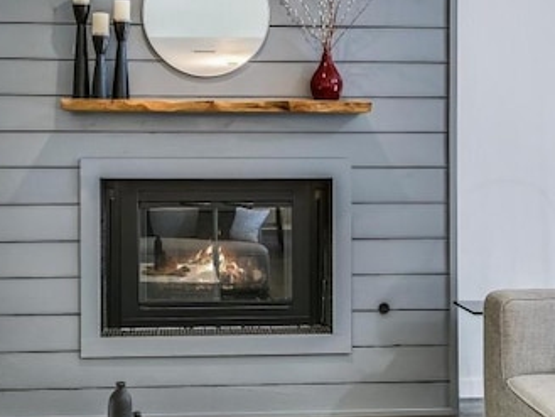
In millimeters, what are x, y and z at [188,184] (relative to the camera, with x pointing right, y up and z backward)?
(-404, 108, -3476)

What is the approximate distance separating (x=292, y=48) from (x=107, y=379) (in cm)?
170

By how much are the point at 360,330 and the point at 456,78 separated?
1232 millimetres

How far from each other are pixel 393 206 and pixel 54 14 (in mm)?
1760

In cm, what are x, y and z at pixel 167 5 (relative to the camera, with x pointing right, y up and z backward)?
(-49, 90, -339)

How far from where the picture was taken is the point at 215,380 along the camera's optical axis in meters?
3.52

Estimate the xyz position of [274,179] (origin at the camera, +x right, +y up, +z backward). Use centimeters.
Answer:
(-2, 13, -352)

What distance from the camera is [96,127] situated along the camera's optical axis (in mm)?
3400

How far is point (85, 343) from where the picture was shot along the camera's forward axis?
3.43 metres

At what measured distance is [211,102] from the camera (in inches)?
130

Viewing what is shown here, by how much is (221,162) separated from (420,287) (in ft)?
3.55

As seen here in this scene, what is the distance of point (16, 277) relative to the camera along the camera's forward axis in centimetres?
341

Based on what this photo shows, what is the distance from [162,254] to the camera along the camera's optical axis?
355 centimetres

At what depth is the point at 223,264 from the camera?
3.61 m

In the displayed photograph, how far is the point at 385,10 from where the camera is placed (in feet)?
11.6

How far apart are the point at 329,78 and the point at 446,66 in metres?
0.59

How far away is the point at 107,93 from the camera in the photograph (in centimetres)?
332

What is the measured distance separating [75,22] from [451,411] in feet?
7.99
